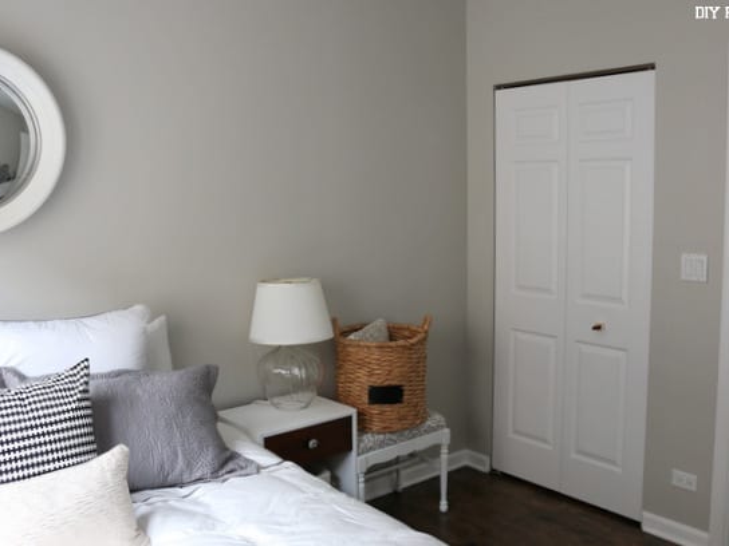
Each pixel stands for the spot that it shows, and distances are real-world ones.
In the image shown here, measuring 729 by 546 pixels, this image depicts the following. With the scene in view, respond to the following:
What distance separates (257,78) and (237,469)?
5.24ft

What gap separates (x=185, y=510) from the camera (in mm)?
2051

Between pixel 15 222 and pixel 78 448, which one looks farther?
pixel 15 222

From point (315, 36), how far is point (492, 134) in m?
1.03

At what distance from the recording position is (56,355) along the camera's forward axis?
241cm

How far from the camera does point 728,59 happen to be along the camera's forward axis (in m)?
2.92

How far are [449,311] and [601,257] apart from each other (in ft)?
2.79

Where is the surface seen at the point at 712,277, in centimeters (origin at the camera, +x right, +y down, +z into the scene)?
(137, 2, 305)

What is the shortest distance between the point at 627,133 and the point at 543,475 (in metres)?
1.67

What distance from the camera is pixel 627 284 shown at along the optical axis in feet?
11.0

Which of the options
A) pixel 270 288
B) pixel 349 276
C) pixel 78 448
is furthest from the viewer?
pixel 349 276

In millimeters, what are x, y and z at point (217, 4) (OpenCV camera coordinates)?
(-564, -1033, 2989)

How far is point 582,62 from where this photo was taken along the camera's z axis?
3386 mm

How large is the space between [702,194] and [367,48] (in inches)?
61.2

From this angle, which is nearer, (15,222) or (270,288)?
(15,222)

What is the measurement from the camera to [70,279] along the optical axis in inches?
107

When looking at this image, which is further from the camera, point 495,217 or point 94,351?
point 495,217

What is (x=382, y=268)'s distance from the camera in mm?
3650

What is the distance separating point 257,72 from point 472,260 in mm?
1492

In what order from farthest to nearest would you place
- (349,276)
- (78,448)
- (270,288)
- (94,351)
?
1. (349,276)
2. (270,288)
3. (94,351)
4. (78,448)

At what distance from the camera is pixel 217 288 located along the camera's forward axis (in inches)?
122

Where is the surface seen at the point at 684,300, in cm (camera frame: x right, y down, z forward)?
(130, 11, 315)

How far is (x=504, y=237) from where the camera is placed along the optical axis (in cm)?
381
